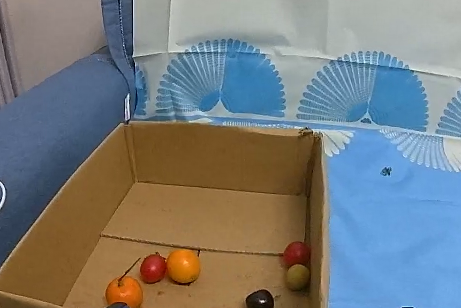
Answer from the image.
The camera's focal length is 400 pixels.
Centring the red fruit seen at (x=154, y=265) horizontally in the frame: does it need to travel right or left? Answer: right
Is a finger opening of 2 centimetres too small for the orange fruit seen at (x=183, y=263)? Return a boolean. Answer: true
